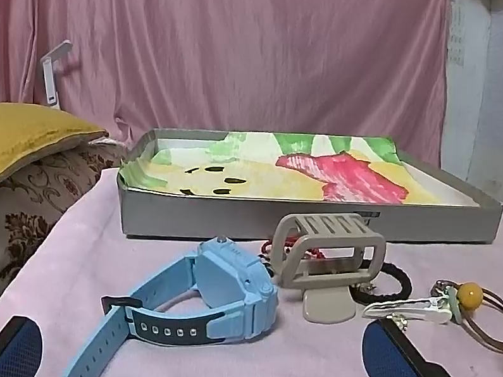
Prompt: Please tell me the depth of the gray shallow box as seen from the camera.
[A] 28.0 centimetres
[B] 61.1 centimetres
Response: A

